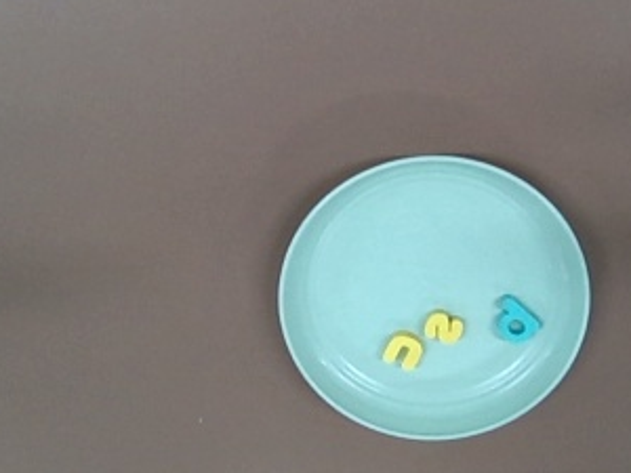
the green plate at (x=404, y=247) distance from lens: 53 cm
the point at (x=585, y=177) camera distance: 50 cm
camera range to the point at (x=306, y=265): 53 cm
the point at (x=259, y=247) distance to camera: 54 cm
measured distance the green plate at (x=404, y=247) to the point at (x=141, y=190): 18 cm
